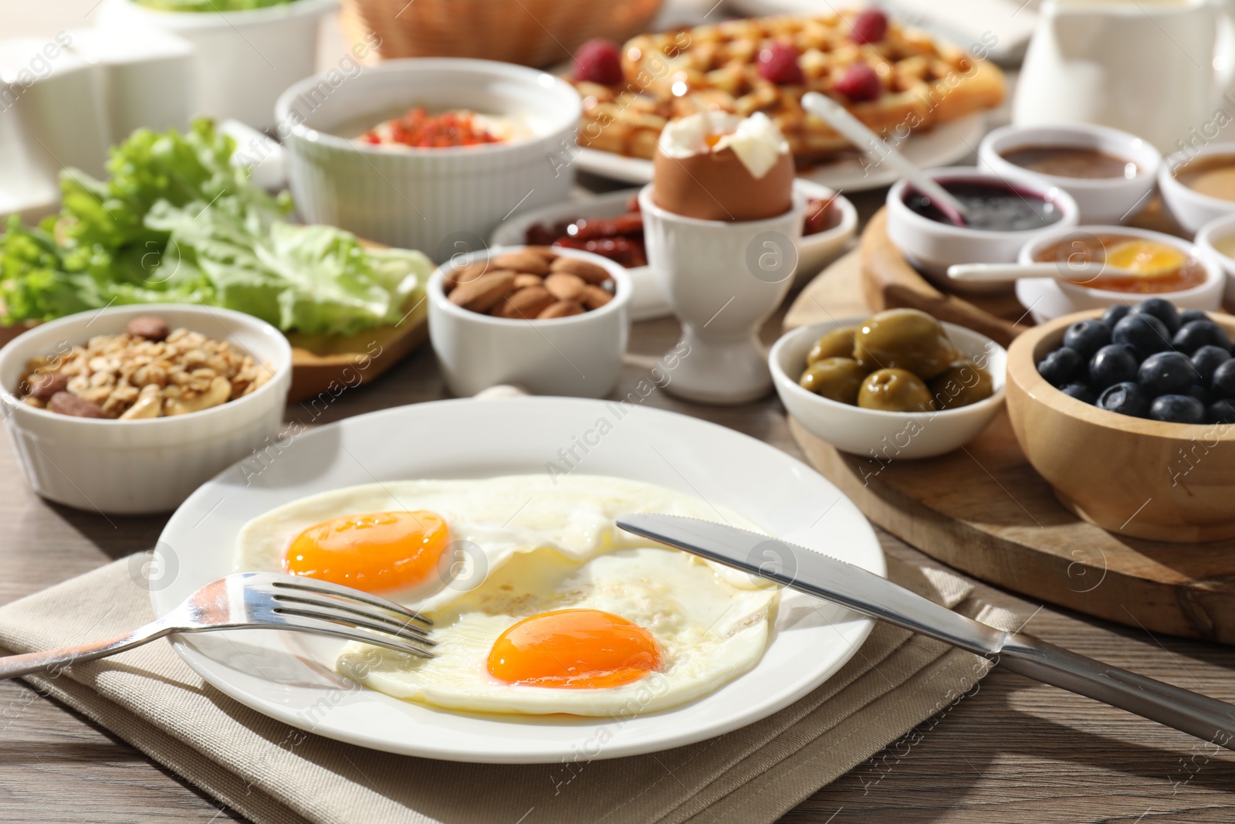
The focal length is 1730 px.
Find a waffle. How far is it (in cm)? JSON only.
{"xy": [742, 90], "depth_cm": 95.7}
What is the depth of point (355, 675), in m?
0.535
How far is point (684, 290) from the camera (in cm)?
70.6
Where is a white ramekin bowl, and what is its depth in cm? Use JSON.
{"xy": [425, 175], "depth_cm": 79.0}
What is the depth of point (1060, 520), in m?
0.615
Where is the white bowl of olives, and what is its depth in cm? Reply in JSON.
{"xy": [889, 383], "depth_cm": 63.3}
